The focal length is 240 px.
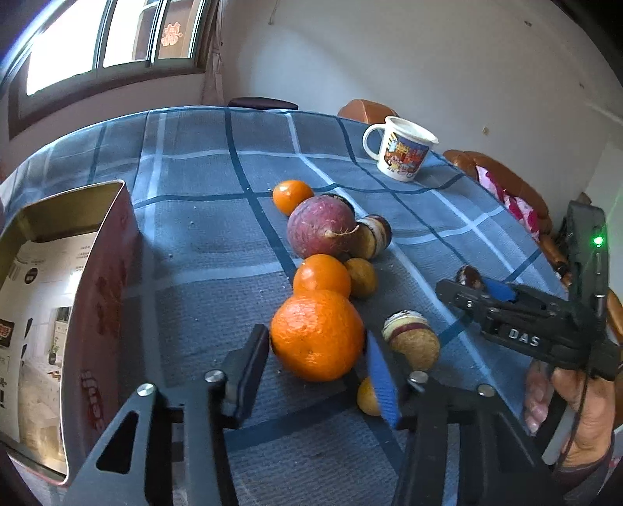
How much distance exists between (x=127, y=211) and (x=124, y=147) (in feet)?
0.634

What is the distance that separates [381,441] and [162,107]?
80.73 inches

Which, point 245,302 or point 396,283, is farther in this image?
point 396,283

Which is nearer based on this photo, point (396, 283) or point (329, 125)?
point (396, 283)

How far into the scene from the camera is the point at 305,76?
179.6 cm

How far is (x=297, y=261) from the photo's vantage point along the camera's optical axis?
184 millimetres

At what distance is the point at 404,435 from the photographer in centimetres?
10.6

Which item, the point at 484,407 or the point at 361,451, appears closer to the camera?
the point at 484,407

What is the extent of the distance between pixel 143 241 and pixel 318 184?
20.5 cm

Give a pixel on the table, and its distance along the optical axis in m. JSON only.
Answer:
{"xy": [203, 249], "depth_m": 0.166}

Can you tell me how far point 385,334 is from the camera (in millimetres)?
127

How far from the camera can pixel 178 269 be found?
0.485 ft

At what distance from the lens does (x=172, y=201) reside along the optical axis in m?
0.193

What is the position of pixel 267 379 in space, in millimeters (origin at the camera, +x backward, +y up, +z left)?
(-116, -59, 24)

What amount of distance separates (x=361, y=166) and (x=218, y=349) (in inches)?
14.55

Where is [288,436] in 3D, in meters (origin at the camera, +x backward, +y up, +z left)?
(-0.096, -0.083, 0.012)

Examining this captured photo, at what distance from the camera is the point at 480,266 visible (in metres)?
0.252

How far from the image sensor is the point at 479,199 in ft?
1.100
